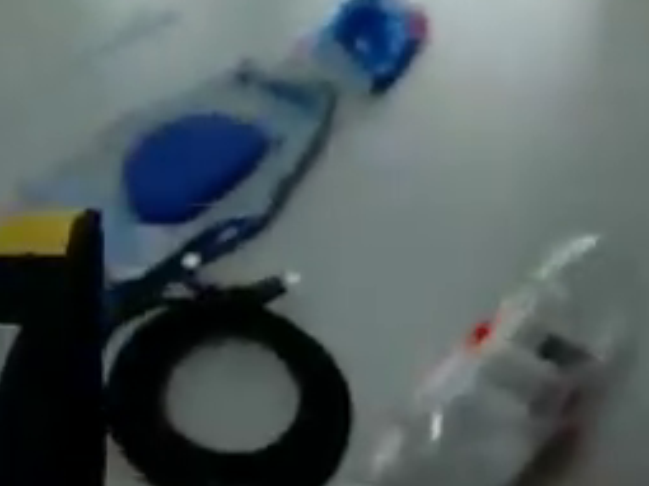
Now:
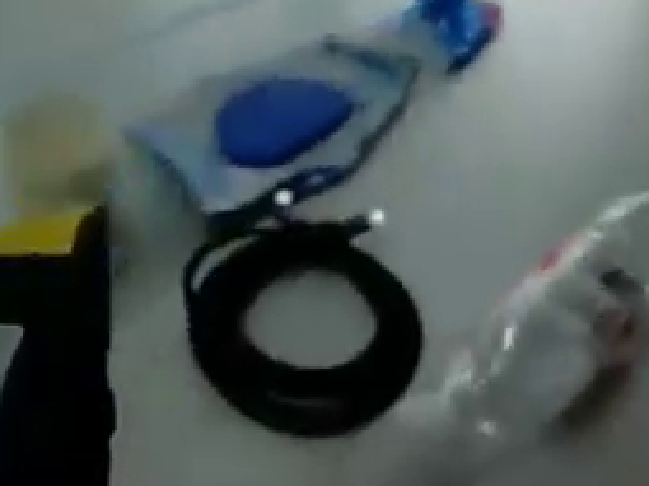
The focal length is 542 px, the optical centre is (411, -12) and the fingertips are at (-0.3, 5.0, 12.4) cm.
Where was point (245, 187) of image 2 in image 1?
[155, 247]
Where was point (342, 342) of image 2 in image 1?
[264, 420]
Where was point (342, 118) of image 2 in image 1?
[256, 158]
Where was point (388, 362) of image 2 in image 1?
[312, 443]
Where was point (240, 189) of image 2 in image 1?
[150, 251]
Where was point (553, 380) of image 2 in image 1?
[498, 451]
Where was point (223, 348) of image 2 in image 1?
[143, 430]
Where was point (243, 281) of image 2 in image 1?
[156, 357]
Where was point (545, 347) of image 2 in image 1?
[475, 435]
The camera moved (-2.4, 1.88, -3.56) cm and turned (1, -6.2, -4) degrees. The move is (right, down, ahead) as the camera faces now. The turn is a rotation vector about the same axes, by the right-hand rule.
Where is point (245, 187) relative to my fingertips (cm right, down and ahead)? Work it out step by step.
Match in image 1: (155, 247)
Lens distortion: too large to triangulate
Depth ≈ 28.5 cm
Right of the camera ≈ -9.5 cm
Down from the camera ≈ 11.3 cm
From the fingertips = (right, down, depth) − fingertips = (-9.5, 11.3, 28.5) − (-0.3, 5.0, 12.4) = (-9.2, 6.3, 16.1) cm
Between the fingers? no
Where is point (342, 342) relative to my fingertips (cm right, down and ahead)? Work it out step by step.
Match in image 1: (264, 420)
Lens distortion: too large to triangulate
Depth ≈ 20.7 cm
Right of the camera ≈ -3.2 cm
Down from the camera ≈ 16.1 cm
From the fingertips = (right, down, depth) − fingertips = (-3.2, 16.1, 20.7) − (-0.3, 5.0, 12.4) = (-2.9, 11.1, 8.3) cm
Between the fingers? no
